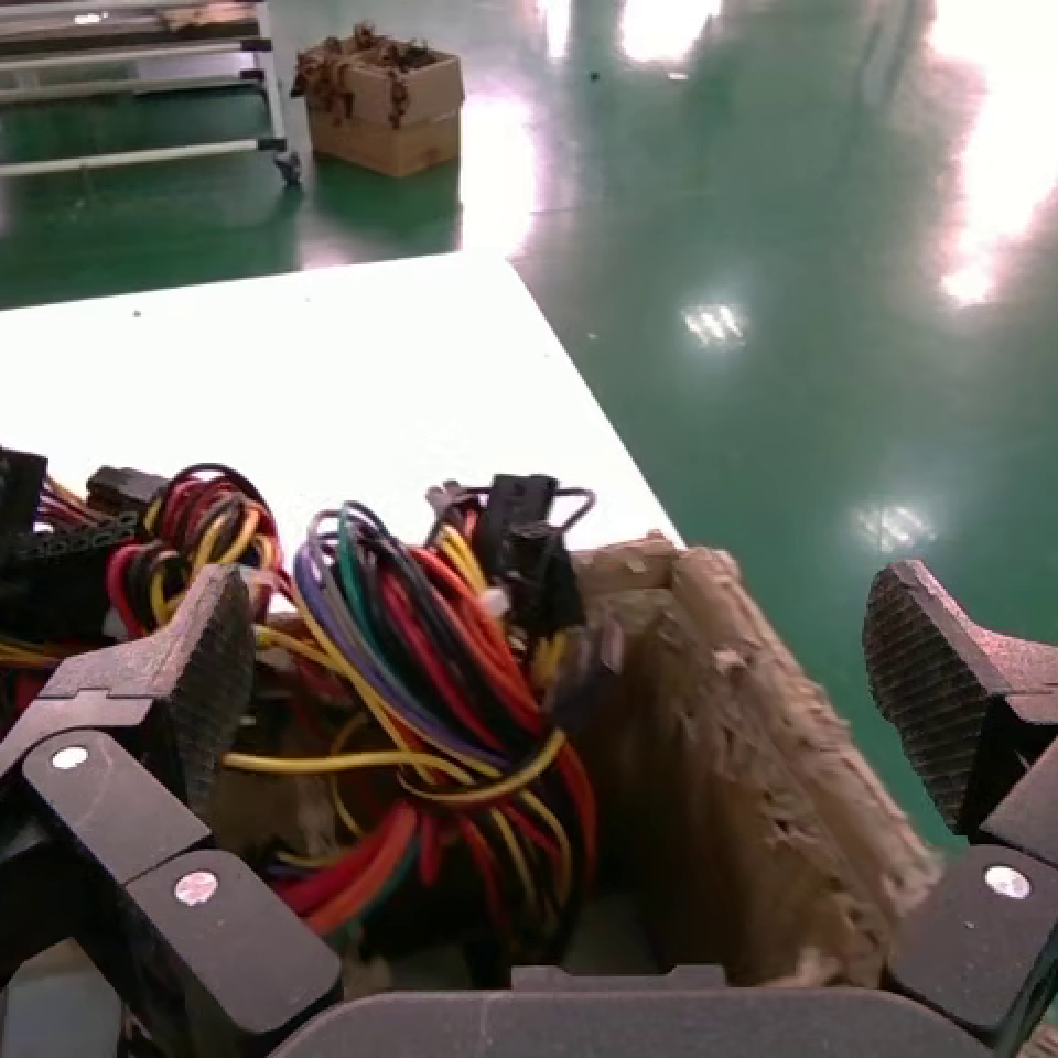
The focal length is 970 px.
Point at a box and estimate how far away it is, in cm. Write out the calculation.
Location: (378, 87)
Opposite edges: (295, 76), (458, 125)
Apparent size = √((458 − 295)² + (125 − 76)²) = 170 px
Physical size ≈ 52.1 cm
Distance = focal length × physical size ÷ apparent size = 970 × 52.1 ÷ 170 = 297.3 cm
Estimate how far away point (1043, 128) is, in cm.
304.8
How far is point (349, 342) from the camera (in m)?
0.809
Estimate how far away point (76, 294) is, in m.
2.312
